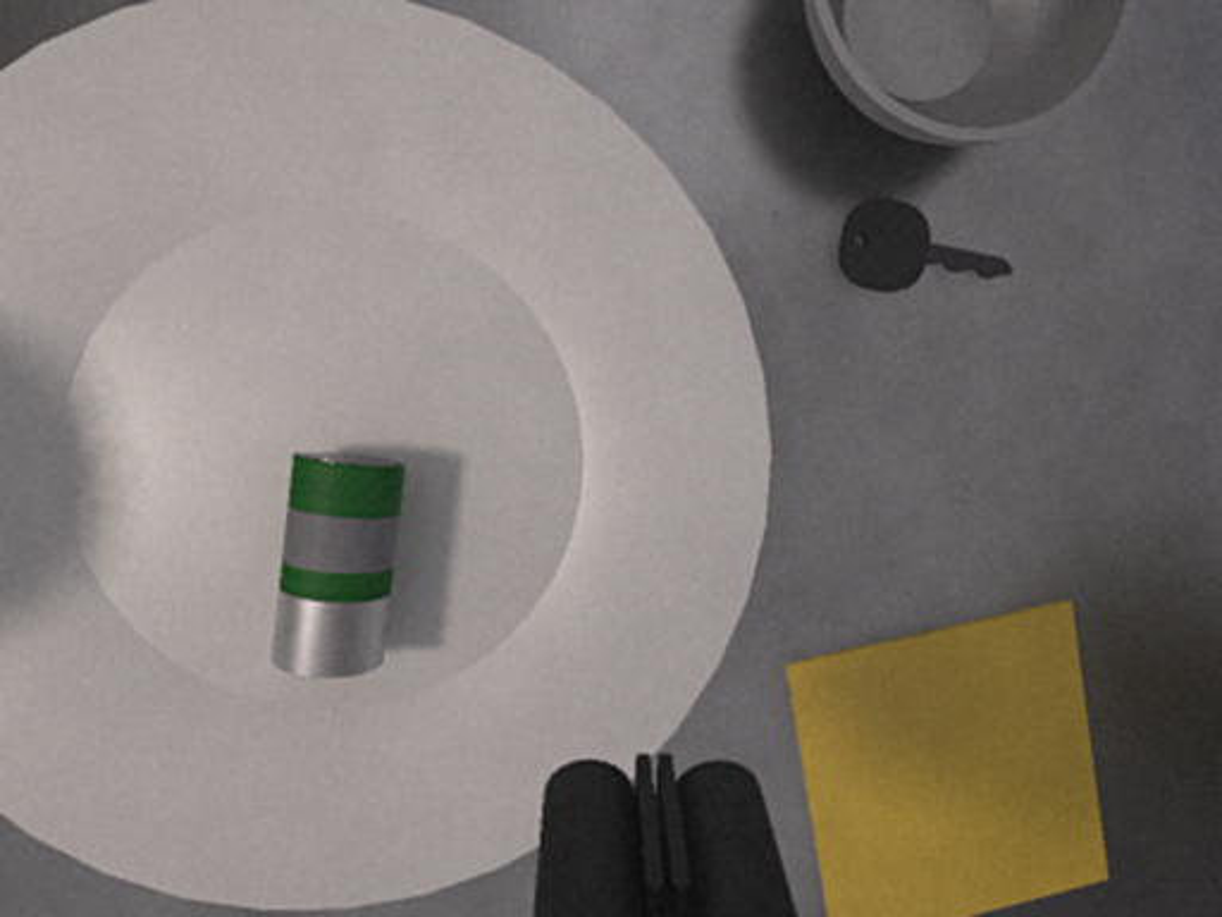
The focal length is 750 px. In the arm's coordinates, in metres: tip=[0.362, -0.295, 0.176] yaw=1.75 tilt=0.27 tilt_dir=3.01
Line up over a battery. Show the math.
Battery: at (337, 564)
Spot straight below the gripper: (592, 616)
Gap right in the image ≈ -0.060 m
Gap up in the image ≈ 0.018 m
Image right, in the arm's axes = (cos(yaw), sin(yaw)) = (cos(1.75), sin(1.75)) = (-0.178, 0.984)
Image up, in the arm's axes = (-sin(yaw), cos(yaw)) = (-0.984, -0.178)
Move = gap right * image right + gap up * image up = -0.060 * (-0.178, 0.984) + 0.018 * (-0.984, -0.178) = (-0.007, -0.062) m
Target = tip + move = (0.362, -0.295) + (-0.007, -0.062) = (0.355, -0.357) m
Distance to move = sqrt((-0.007)^2 + (-0.062)^2) = 0.062 m
Lined up already (within 0.02 m)? 0.062 >= 0.02, so no
